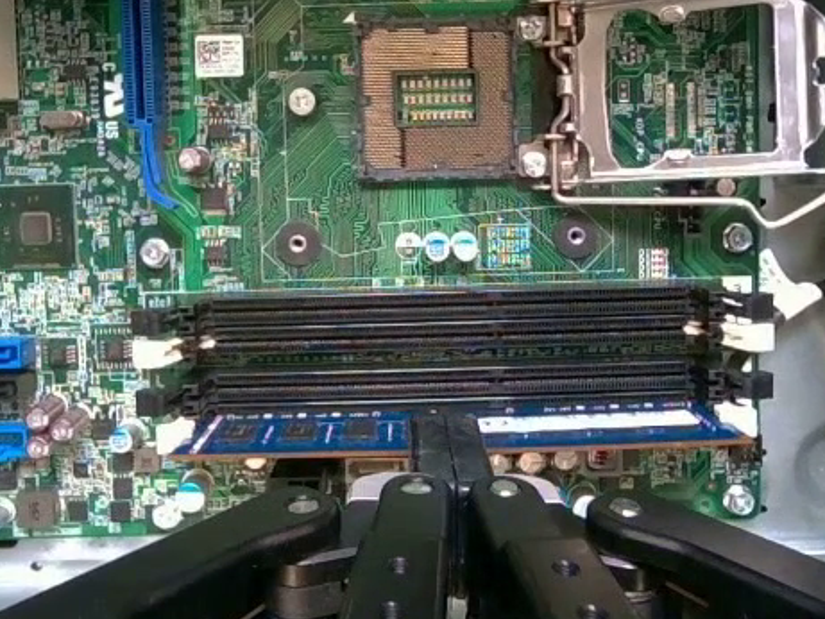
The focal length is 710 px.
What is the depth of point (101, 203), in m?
0.192
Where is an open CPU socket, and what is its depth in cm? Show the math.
Pixel: (439, 104)
Opposite edges: (436, 27), (436, 178)
Span in the image = 178 - 27 = 151 px
Physical span ≈ 4.0 cm
Depth = focal length × physical span / span in the image = 710 × 4.0 / 151 = 18.8 cm
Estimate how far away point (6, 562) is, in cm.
20.7
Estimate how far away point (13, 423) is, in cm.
19.3
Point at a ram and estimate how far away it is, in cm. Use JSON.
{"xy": [609, 428], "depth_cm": 17.2}
